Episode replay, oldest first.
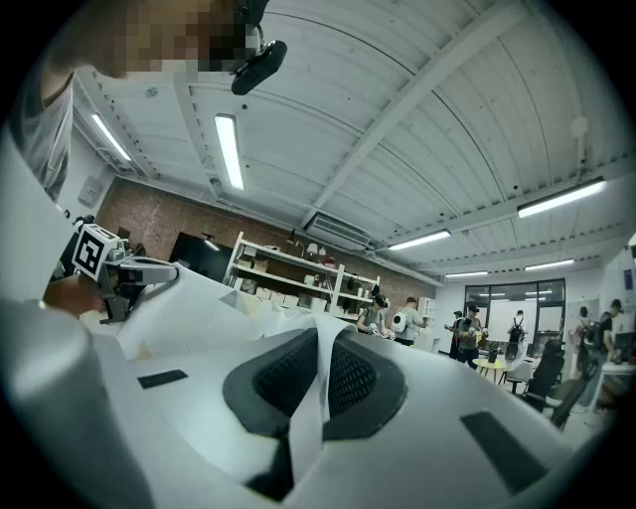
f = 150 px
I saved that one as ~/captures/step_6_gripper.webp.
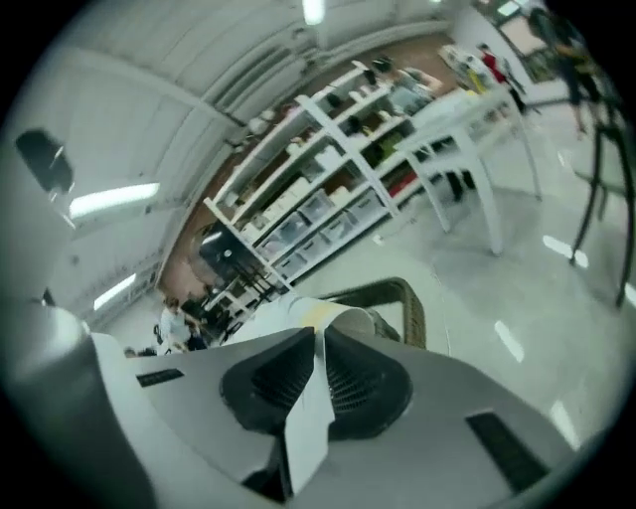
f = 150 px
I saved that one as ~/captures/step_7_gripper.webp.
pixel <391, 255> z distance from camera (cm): 139
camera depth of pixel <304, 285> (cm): 221
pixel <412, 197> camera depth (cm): 191
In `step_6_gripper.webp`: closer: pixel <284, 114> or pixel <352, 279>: pixel <284, 114>
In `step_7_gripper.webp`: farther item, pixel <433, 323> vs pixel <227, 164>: pixel <227, 164>
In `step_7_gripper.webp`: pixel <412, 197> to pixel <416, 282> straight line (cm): 155
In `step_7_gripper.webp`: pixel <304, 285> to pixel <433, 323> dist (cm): 176
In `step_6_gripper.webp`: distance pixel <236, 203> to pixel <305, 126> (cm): 243
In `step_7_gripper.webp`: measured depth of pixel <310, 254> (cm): 220
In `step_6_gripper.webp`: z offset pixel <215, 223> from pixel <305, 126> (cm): 151
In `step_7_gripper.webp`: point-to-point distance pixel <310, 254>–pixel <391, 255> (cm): 116
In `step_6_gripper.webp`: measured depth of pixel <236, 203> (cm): 301
